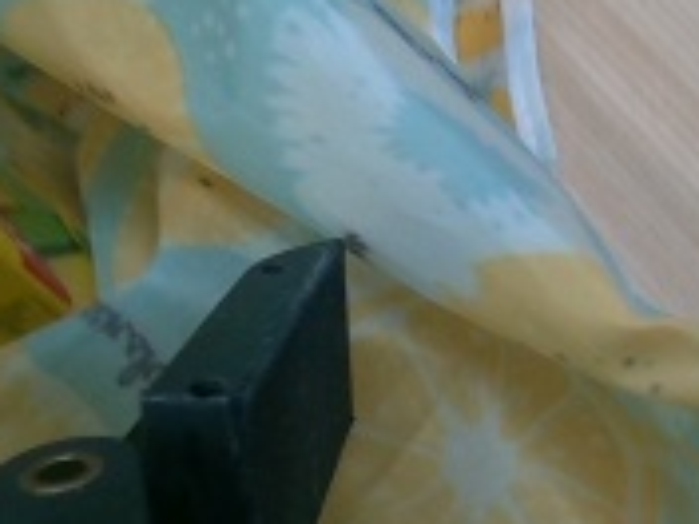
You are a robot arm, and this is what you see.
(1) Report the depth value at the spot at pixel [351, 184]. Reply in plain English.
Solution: The depth of the spot at pixel [351, 184] is 86 mm.
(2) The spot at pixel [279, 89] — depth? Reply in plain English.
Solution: From where the picture was taken, the spot at pixel [279, 89] is about 88 mm away.
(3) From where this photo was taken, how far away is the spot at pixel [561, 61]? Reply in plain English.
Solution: From the lens, the spot at pixel [561, 61] is about 200 mm away.
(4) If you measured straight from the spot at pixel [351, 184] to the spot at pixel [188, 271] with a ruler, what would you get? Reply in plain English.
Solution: As the crow flies, the spot at pixel [351, 184] to the spot at pixel [188, 271] is 23 mm.
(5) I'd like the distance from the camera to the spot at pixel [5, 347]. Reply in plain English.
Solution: The depth of the spot at pixel [5, 347] is 99 mm.
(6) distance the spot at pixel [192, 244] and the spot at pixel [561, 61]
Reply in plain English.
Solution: Measured in 3D, the distance from the spot at pixel [192, 244] to the spot at pixel [561, 61] is 130 mm.
